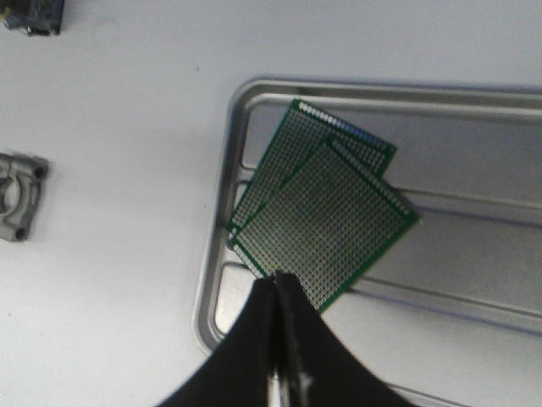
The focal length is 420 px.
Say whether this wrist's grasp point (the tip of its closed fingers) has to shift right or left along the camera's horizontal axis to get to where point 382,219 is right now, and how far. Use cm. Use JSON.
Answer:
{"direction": "right", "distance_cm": 5.3}

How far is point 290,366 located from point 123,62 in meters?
0.246

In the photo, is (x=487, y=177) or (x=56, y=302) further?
(x=56, y=302)

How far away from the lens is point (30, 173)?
270 mm

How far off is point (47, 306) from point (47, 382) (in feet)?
0.151

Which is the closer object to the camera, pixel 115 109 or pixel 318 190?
pixel 318 190

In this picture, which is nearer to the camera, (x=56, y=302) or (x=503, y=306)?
(x=503, y=306)

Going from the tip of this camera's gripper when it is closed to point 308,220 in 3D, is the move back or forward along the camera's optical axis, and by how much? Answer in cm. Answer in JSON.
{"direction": "forward", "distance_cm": 9.9}

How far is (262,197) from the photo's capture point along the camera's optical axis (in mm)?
226

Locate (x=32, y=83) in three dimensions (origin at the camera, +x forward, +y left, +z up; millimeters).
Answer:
(293, 164, 77)

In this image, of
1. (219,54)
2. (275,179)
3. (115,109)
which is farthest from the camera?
(115,109)

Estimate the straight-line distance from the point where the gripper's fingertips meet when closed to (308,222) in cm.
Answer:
10.2

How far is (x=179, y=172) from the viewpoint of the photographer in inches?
9.76

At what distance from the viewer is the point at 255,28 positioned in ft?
0.789

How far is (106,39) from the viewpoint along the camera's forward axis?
0.276 metres

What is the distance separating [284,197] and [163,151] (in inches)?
3.28

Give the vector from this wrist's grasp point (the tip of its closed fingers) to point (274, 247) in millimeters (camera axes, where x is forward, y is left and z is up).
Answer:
(105, 0, 4)

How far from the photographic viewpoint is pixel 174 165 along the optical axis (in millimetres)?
249

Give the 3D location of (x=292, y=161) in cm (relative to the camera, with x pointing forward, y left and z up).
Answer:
(22.2, -1.3, 1.7)

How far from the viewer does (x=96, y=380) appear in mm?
249

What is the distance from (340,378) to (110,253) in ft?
0.715

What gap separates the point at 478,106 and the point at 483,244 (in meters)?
0.064

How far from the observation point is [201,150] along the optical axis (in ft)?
0.802

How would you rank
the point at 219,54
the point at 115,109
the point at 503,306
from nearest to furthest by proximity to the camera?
the point at 503,306 → the point at 219,54 → the point at 115,109

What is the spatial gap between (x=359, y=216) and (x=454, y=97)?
71mm

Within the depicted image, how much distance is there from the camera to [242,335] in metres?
0.083

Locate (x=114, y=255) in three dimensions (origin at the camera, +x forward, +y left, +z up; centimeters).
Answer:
(25.6, 9.4, -3.8)
